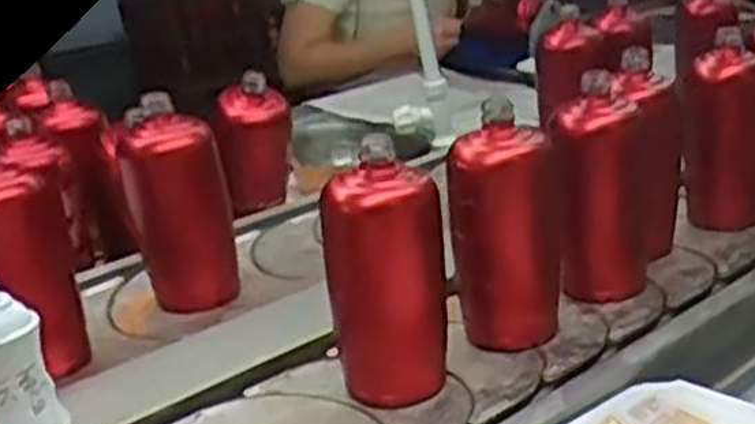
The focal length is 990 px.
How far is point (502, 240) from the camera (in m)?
0.770
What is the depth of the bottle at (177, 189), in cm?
90.7
